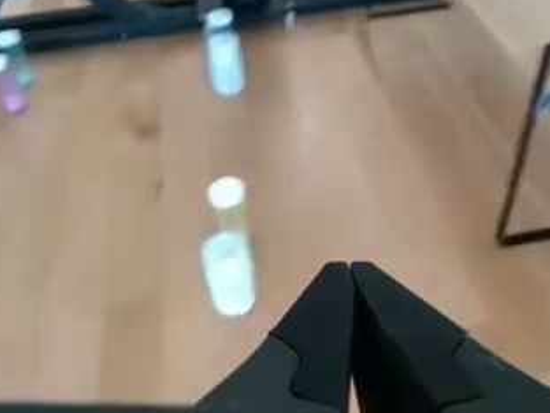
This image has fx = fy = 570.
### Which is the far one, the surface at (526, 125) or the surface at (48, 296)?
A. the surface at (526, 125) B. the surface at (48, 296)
B.

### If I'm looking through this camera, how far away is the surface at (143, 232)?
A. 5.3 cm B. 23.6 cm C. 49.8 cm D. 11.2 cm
C.

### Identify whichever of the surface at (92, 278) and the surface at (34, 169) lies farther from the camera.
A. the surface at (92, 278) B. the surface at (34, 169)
B.

